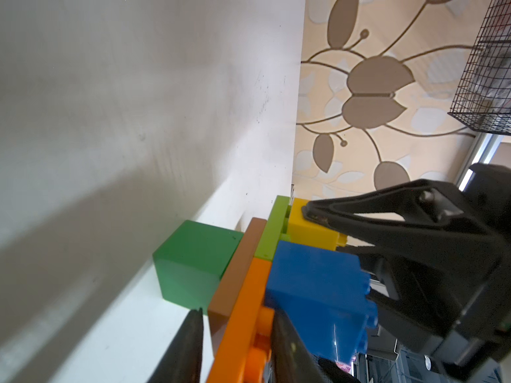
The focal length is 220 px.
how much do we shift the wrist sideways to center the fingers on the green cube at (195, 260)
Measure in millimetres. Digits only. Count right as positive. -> -21
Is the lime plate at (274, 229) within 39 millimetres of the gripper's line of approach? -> Yep
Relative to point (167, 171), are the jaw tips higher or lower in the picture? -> Lower
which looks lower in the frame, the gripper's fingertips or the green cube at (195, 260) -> The gripper's fingertips
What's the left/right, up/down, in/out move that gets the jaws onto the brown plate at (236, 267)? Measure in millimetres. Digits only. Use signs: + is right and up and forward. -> [0, 14, 16]
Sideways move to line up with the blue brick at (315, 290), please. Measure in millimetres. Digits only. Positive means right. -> 32
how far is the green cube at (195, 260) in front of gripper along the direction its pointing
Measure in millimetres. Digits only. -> 21
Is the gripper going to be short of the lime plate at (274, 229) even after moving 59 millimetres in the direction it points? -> Nope
